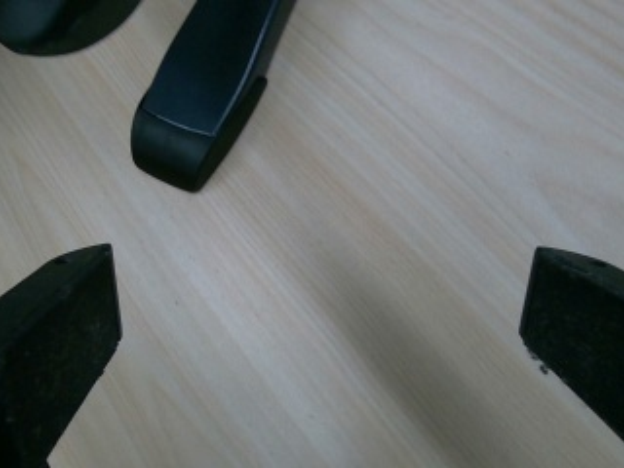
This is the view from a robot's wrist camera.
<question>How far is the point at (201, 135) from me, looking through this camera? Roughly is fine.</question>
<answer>Somewhere near 18 centimetres.</answer>
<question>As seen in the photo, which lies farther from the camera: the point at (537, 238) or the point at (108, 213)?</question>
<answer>The point at (108, 213), it's more distant.</answer>
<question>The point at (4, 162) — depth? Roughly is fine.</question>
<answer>The point at (4, 162) sits about 22 centimetres away.</answer>
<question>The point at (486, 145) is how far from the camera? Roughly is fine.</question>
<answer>Somewhere near 17 centimetres.</answer>
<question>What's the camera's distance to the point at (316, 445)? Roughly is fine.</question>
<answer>Roughly 17 centimetres from the viewpoint.</answer>
